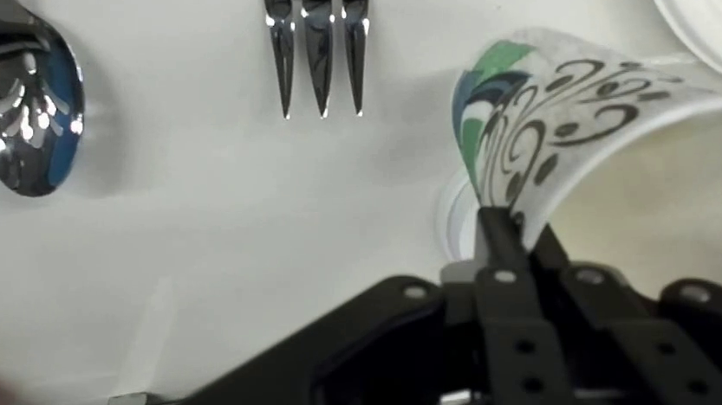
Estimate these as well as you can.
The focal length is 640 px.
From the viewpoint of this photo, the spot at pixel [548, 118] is 0.164 meters away.
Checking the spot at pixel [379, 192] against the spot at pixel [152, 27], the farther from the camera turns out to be the spot at pixel [379, 192].
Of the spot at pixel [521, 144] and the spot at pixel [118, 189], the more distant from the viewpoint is the spot at pixel [118, 189].
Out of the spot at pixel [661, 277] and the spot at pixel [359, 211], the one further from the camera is the spot at pixel [359, 211].
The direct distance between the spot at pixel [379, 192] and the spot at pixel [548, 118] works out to 0.151 meters.
